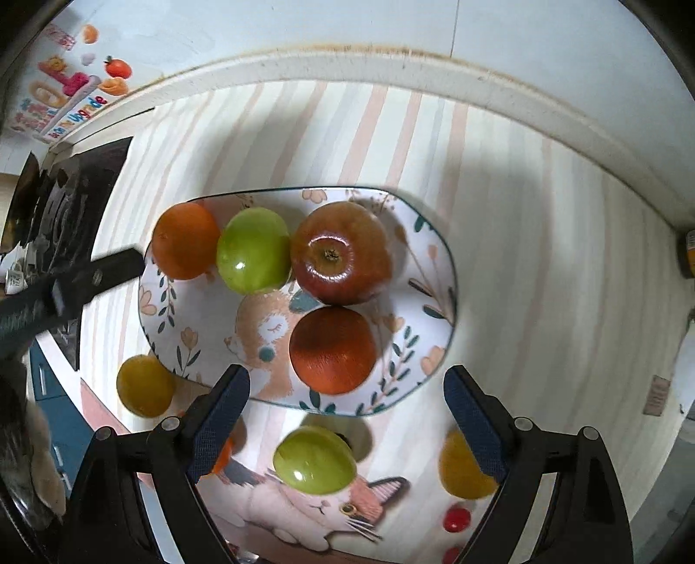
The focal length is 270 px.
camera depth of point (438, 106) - 0.20 metres.
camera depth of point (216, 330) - 0.21 metres.
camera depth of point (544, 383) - 0.17 metres.
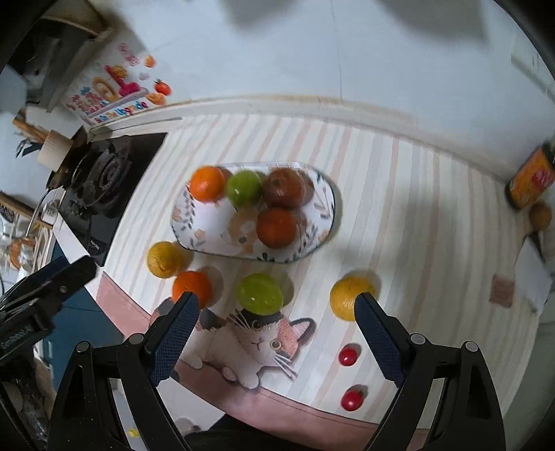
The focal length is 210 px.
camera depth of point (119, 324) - 0.35 metres.
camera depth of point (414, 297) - 0.25 metres.
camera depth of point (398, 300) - 0.25 metres.
